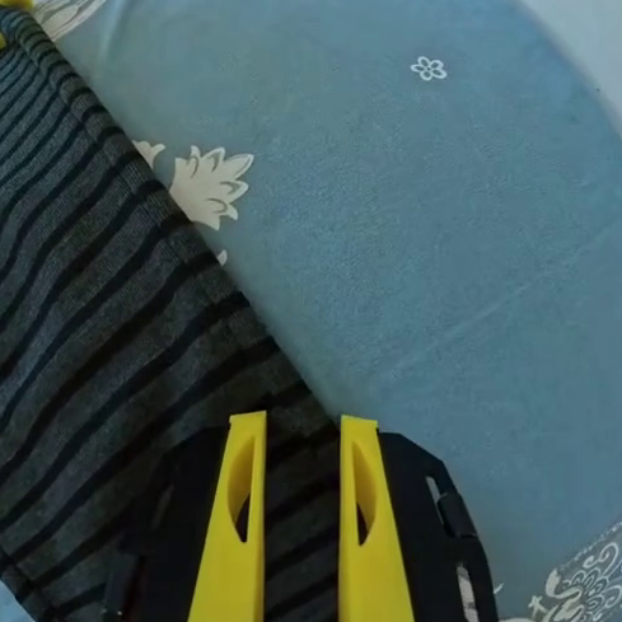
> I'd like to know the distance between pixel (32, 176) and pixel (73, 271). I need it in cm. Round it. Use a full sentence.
In the real scene, pixel (32, 176) and pixel (73, 271) are separated by 7 cm, point to point.
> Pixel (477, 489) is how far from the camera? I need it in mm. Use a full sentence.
In camera coordinates, pixel (477, 489) has a depth of 147 mm.
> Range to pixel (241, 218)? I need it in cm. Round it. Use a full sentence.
Along the camera's viewing axis, pixel (241, 218) is 17 cm out.
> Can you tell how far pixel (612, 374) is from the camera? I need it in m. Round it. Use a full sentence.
The distance between the lens and pixel (612, 374) is 0.15 m.
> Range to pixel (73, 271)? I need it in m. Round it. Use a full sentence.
The z-distance from the camera to pixel (73, 271) is 0.16 m.
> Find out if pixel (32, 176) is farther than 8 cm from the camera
yep
